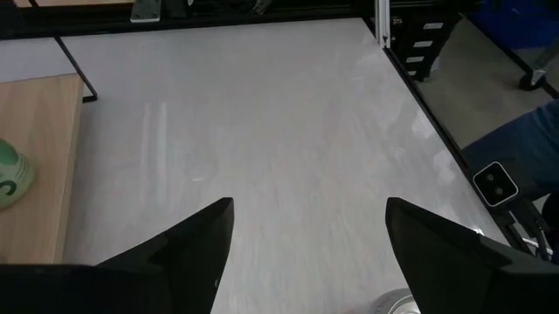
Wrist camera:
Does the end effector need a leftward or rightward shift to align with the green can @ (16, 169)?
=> left
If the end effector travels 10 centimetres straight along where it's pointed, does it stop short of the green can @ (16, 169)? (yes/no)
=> Yes.
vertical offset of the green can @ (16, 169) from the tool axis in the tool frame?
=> 4.2 centimetres down.
